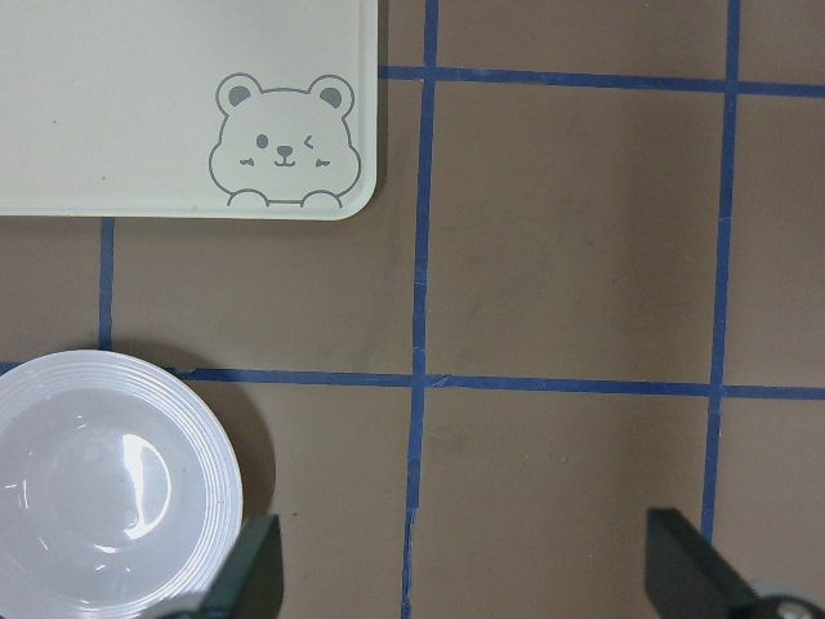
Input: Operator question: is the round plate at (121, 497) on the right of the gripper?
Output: No
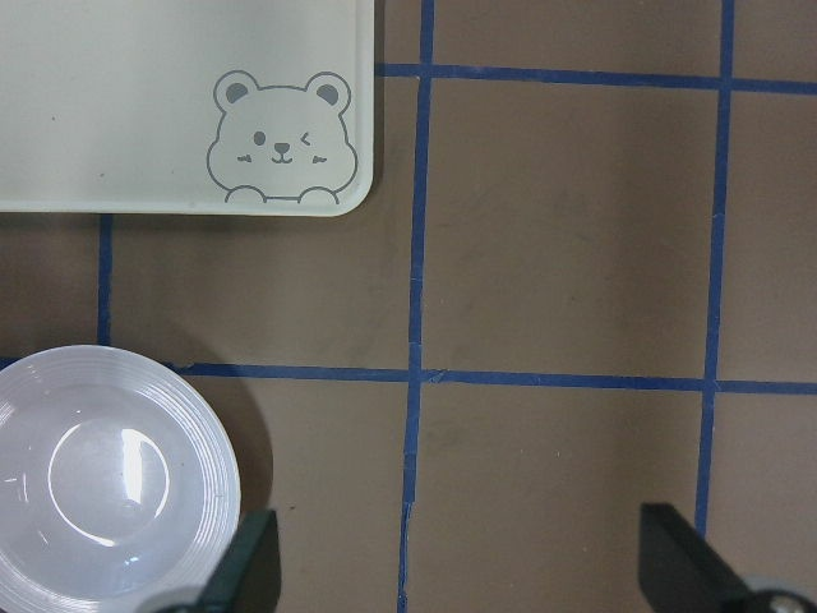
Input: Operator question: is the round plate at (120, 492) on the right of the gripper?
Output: No
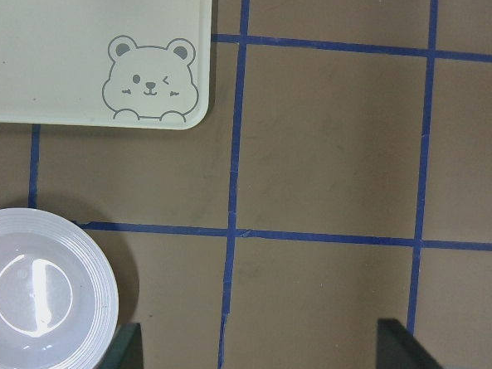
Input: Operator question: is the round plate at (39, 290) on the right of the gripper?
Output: No
